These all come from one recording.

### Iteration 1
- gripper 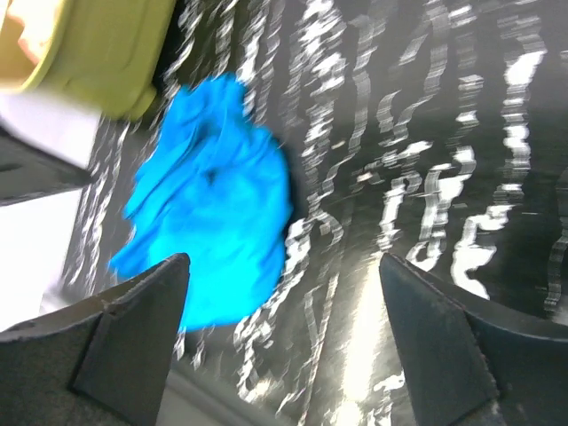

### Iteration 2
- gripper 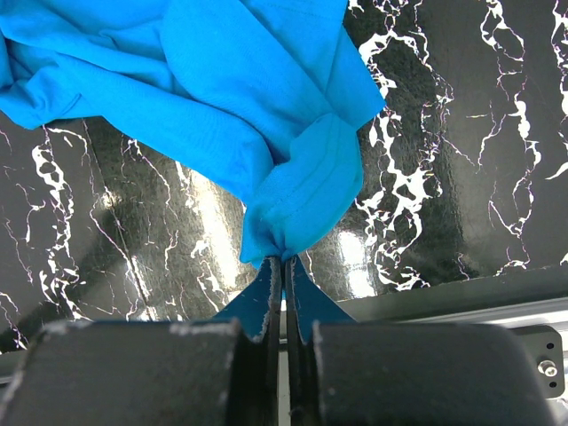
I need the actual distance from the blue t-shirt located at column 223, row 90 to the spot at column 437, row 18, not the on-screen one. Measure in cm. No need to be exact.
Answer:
17 cm
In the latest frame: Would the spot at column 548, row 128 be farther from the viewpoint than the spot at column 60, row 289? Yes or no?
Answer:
no
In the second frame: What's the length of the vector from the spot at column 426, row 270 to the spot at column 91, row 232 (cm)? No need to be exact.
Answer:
32 cm
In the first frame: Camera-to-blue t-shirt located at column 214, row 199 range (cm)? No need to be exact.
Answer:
43 cm
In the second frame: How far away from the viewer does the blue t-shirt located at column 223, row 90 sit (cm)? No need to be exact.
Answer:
26 cm
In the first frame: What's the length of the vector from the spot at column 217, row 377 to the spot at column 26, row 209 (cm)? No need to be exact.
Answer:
52 cm
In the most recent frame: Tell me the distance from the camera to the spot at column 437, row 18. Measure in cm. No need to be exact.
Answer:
26 cm
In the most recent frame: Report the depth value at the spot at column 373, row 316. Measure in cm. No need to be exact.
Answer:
32 cm
